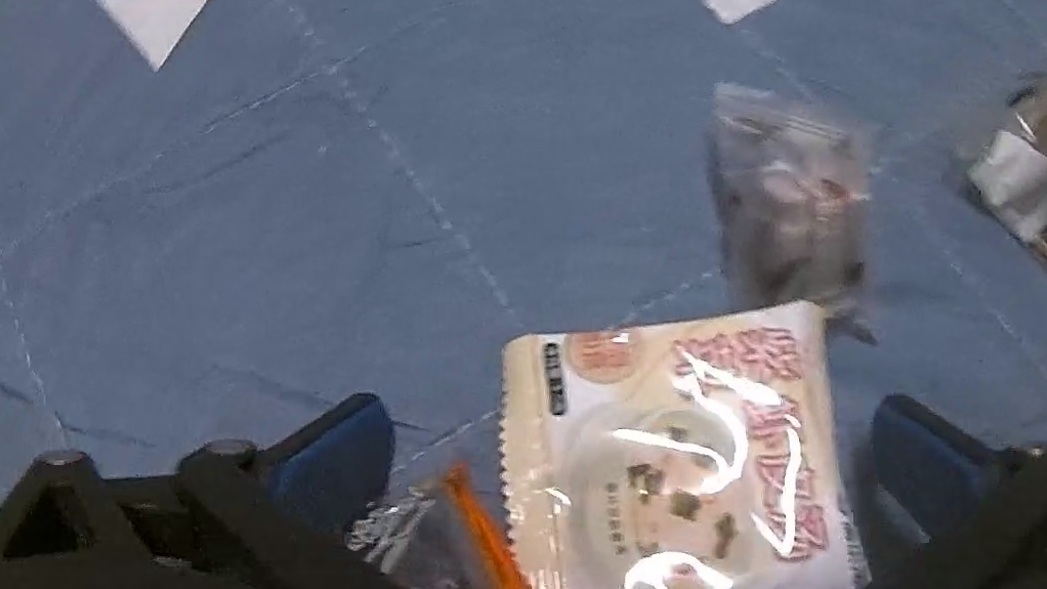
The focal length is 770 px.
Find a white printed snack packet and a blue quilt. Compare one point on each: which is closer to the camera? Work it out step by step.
White printed snack packet: at (671, 469), depth ≈ 14.3 cm
Blue quilt: at (340, 90), depth ≈ 18.7 cm
Depths: 14.3 < 18.7
Answer: white printed snack packet
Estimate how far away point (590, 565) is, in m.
0.133
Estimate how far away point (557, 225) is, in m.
0.180
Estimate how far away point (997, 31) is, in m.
0.238
